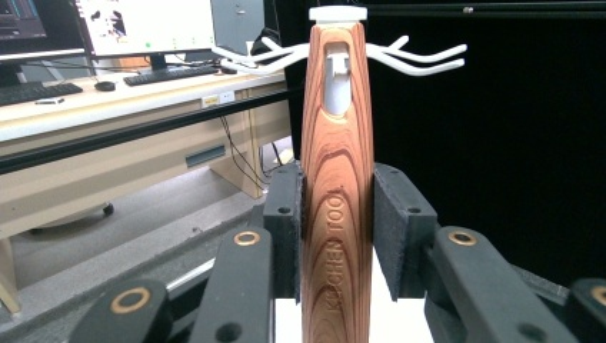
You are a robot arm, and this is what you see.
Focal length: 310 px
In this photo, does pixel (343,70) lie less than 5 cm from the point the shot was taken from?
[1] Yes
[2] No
2
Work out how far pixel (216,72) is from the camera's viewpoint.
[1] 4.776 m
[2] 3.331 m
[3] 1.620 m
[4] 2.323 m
3
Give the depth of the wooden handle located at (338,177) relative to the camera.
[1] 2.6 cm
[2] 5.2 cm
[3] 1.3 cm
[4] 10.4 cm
4
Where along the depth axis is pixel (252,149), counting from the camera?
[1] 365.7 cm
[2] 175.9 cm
2
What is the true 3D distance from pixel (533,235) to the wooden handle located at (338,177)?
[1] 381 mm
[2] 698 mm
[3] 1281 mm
3
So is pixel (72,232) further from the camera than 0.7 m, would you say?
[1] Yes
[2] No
1
